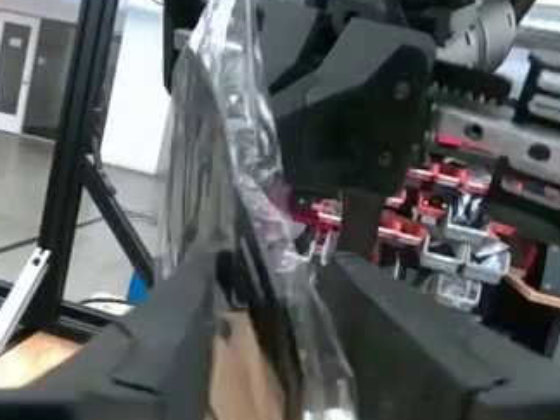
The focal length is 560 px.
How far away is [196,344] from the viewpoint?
77 millimetres

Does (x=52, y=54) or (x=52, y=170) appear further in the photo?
(x=52, y=54)

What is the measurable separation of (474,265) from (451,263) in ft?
0.26

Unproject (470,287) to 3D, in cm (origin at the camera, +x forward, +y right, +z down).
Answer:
(219.9, 70.4, 28.7)

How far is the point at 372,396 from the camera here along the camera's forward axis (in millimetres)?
88

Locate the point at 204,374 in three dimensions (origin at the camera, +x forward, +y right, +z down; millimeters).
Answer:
(86, -12, 25)

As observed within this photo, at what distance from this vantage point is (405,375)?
0.249 feet

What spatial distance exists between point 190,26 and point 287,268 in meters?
0.18

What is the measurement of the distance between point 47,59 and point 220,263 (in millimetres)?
5540

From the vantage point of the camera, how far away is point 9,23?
16.052 ft

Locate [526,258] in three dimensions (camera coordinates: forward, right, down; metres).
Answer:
(2.282, 0.938, 0.183)

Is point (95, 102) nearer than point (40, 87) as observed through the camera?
Yes

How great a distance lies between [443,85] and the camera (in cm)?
19.6

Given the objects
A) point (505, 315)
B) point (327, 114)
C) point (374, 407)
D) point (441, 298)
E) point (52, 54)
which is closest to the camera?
point (374, 407)

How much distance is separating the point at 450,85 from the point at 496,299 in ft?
7.63

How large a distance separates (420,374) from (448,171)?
224.8 centimetres

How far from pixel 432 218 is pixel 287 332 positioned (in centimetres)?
221.1

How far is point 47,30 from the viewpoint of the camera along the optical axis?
494.7cm

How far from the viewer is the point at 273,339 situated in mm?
101

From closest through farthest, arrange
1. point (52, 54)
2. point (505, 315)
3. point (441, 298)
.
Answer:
point (441, 298), point (505, 315), point (52, 54)

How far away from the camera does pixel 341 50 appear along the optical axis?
18.4 centimetres

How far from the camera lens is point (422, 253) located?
7.258 feet

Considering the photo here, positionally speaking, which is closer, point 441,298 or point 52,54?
point 441,298
